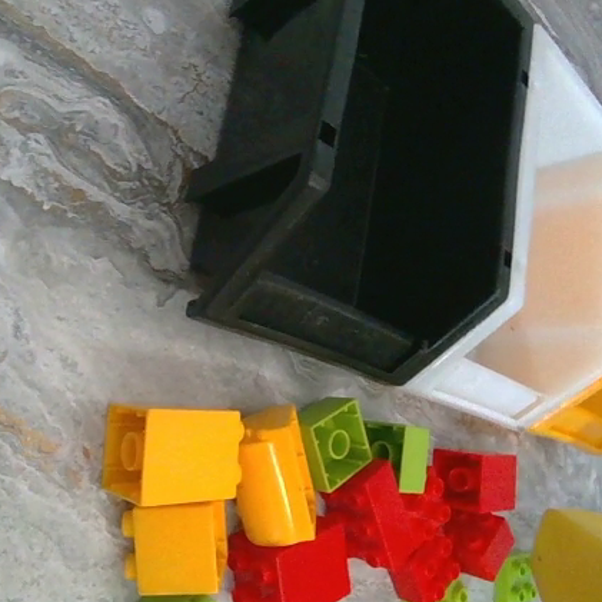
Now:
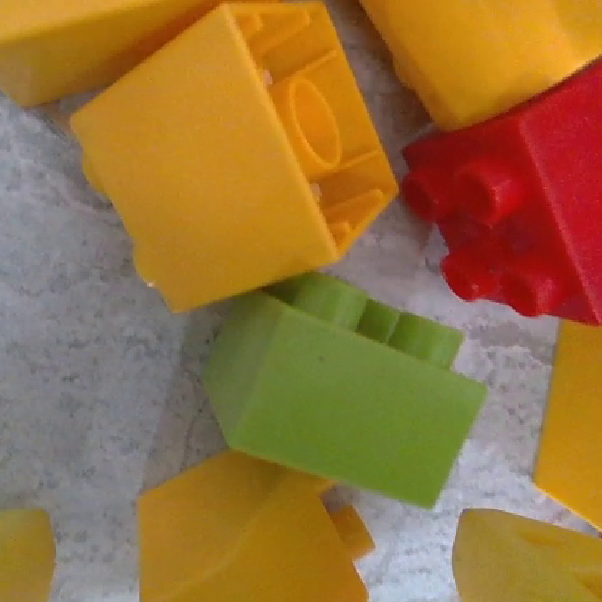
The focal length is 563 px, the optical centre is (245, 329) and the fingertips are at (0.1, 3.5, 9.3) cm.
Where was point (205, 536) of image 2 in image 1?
out of view
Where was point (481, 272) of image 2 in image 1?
[248, 599]
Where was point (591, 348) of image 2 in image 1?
out of view
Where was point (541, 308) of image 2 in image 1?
out of view
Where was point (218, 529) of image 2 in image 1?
out of view
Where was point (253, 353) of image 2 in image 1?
out of view
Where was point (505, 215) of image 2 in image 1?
[266, 583]
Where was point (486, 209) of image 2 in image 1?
[260, 580]
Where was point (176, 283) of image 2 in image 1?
[151, 585]
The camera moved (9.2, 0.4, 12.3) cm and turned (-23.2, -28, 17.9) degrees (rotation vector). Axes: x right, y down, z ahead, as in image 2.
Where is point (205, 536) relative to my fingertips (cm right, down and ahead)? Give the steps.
Same point in image 1: out of view, so can't triangulate
Depth by eye: about 8.1 cm
Right of the camera = (x - centre x) * depth / focal length = (205 - 245) * 8.1 / 563 = -0.6 cm
Down from the camera = (y - centre y) * depth / focal length = (536 - 329) * 8.1 / 563 = 3.0 cm
Offset = (right, down, depth) - fingertips = (-0.6, 3.0, 8.1) - (0.1, 3.5, 9.3) = (-0.7, -0.5, -1.2) cm
Between the fingers? maybe
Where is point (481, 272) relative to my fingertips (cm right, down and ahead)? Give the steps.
Same point in image 1: (248, 599)
Lens distortion: small
Corrected for the turn = (248, 599) rotated by (23.2, 28, -17.9) degrees = (587, 313)
Disparity in x = 587 - 481 = 106 px
Pixels from centre = 587 - 245 = 342 px
Depth = (focal length * move right - pixels from centre * move ahead) / disparity = (563 * 9.2 - 342 * 12.3) / 106 = (5179.6 - 4206.6) / 106 = 973 / 106 = 9.2 cm
Right of the camera = (x - centre x) * depth / focal length = (481 - 245) * 9.2 / 563 = 3.9 cm
Down from the camera = (y - centre y) * depth / focal length = (272 - 329) * 9.2 / 563 = -0.9 cm
Offset = (right, down, depth) - fingertips = (3.9, -0.9, 9.2) - (0.1, 3.5, 9.3) = (3.8, -4.4, -0.1) cm
Between the fingers? no
